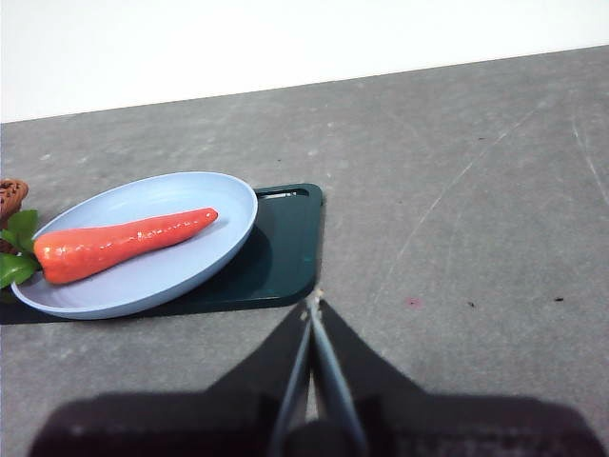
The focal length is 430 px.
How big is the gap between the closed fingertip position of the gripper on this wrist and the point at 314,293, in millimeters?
188

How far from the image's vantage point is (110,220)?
414mm

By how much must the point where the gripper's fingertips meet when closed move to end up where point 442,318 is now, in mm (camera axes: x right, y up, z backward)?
(82, -28, -149)

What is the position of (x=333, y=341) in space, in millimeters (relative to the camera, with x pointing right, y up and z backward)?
(5, -27, -100)

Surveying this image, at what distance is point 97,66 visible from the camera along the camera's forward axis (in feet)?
2.471

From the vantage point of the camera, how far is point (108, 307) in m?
0.283

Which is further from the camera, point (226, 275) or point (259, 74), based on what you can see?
point (259, 74)

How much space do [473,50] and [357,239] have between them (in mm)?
493

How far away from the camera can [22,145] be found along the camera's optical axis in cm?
69.9

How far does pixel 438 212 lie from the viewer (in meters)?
0.368

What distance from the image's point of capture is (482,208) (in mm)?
361

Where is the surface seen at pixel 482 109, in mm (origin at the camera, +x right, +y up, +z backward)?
(212, 147, -534)

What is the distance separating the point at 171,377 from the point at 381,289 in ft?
0.489

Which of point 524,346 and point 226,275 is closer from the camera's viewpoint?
point 524,346

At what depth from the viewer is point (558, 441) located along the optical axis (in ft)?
0.174

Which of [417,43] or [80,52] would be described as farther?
[80,52]

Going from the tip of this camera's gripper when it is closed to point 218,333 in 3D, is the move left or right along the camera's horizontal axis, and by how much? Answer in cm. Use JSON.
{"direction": "left", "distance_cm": 6.5}

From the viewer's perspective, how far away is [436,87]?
2.054 ft

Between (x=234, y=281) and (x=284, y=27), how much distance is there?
0.515 meters

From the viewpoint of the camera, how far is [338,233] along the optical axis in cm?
36.7

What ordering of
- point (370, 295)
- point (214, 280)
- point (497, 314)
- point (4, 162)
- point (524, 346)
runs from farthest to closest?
point (4, 162), point (214, 280), point (370, 295), point (497, 314), point (524, 346)

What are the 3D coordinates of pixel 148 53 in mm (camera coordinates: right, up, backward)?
(-278, 295, -734)

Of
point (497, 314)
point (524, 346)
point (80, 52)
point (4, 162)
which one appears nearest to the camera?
point (524, 346)

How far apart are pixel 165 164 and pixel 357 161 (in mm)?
249

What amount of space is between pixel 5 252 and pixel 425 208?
0.347 meters

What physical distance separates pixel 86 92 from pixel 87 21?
12.6cm

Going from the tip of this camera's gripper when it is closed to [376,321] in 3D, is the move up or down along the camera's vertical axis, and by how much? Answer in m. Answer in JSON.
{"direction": "down", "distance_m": 0.032}
